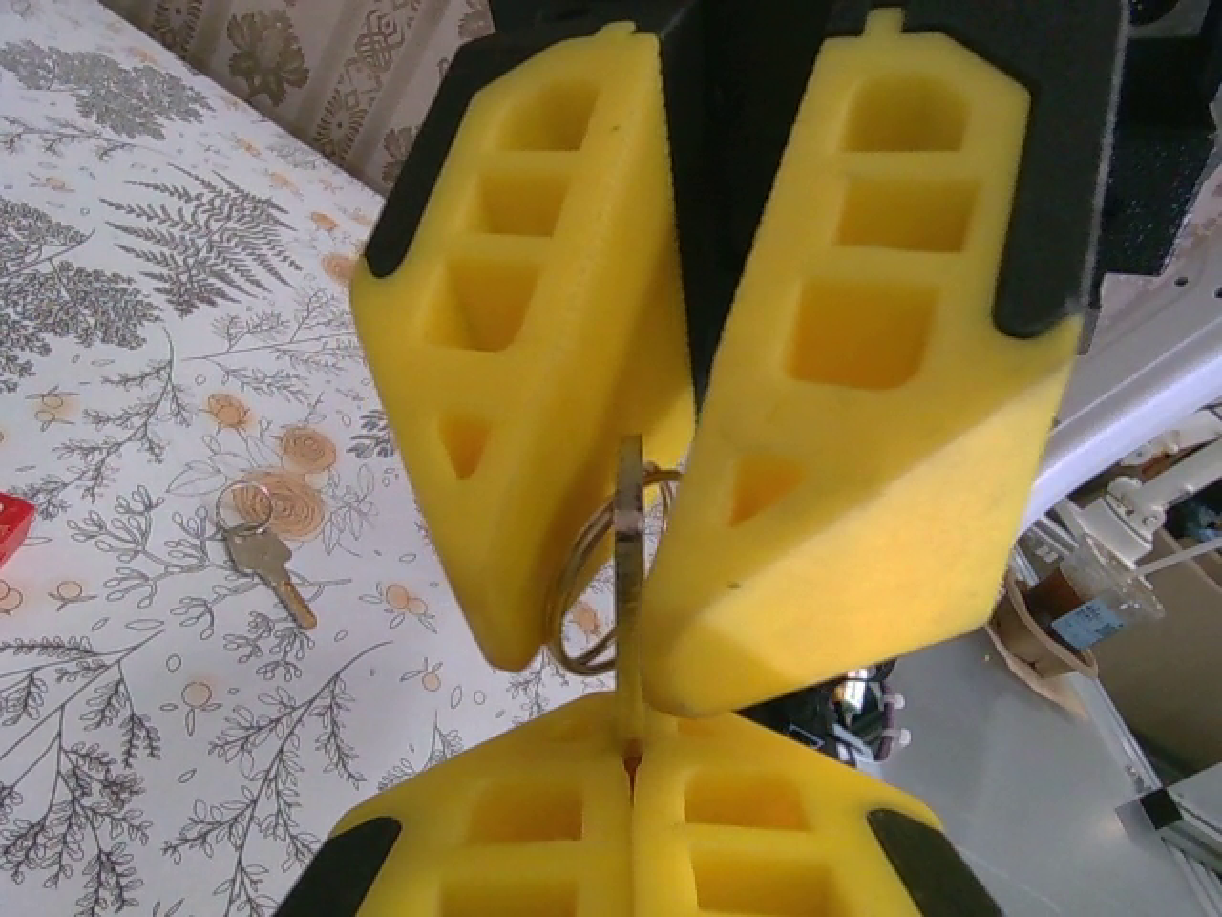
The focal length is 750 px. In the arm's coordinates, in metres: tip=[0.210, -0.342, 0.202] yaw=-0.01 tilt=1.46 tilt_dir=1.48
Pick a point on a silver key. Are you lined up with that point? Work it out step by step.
Silver key: pixel (256, 553)
Going straight down, the gripper lands: below the picture
Gap right in the picture ≈ -0.059 m
Gap up in the picture ≈ 0.170 m
Picture right, in the arm's axes = (cos(yaw), sin(yaw)) = (cos(-0.01), sin(-0.01)) = (1.000, -0.010)
Picture up, in the arm's axes = (-sin(yaw), cos(yaw)) = (0.010, 1.000)
Move = gap right × picture right + gap up × picture up = -0.059 × (1.000, -0.010) + 0.170 × (0.010, 1.000) = (-0.057, 0.171) m
New position = tip + move = (0.210, -0.342) + (-0.057, 0.171) = (0.153, -0.171) m
Distance to move = √((-0.057)² + 0.171²) = 0.180 m
Lined up (within 0.02 m)? 0.180 ≥ 0.02, so no
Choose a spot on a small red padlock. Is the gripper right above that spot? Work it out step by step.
Small red padlock: pixel (14, 511)
Going straight down, the gripper lands: below the picture
Gap right in the picture ≈ -0.126 m
Gap up in the picture ≈ 0.126 m
Picture right, in the arm's axes = (cos(yaw), sin(yaw)) = (cos(-0.01), sin(-0.01)) = (1.000, -0.010)
Picture up, in the arm's axes = (-sin(yaw), cos(yaw)) = (0.010, 1.000)
Move = gap right × picture right + gap up × picture up = -0.126 × (1.000, -0.010) + 0.126 × (0.010, 1.000) = (-0.125, 0.127) m
New position = tip + move = (0.210, -0.342) + (-0.125, 0.127) = (0.085, -0.215) m
Distance to move = √((-0.125)² + 0.127²) = 0.178 m
Lined up (within 0.02 m)? 0.178 ≥ 0.02, so no
